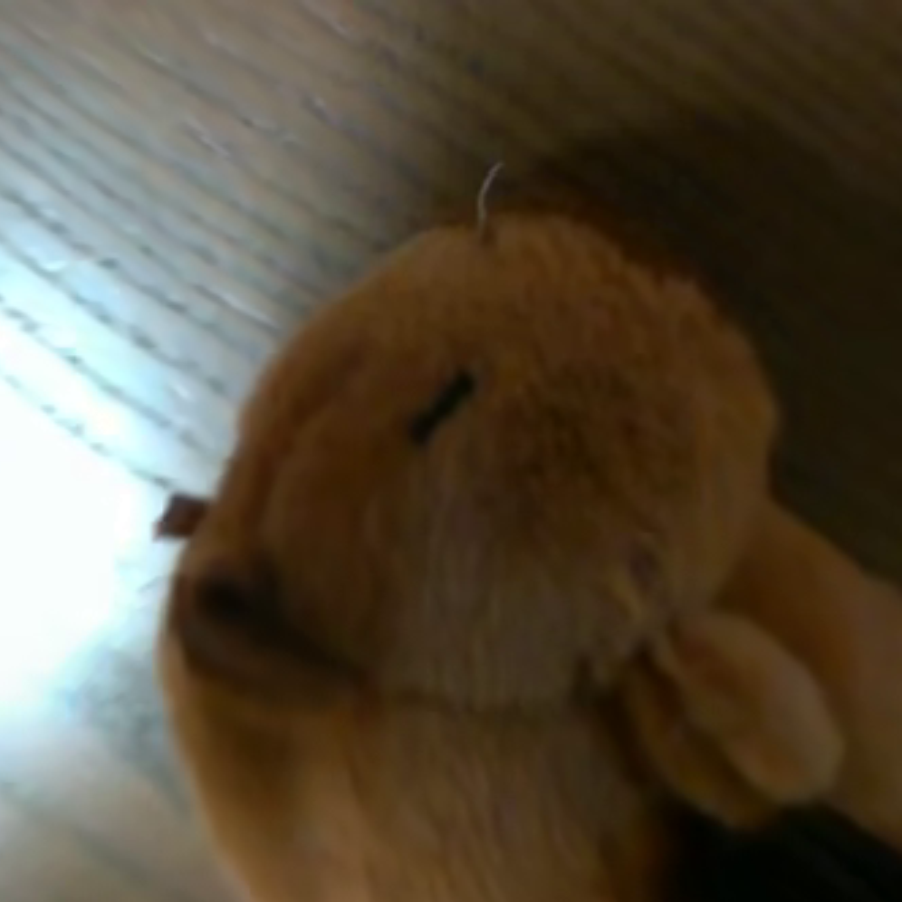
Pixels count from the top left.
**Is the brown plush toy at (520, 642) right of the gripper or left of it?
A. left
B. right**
B

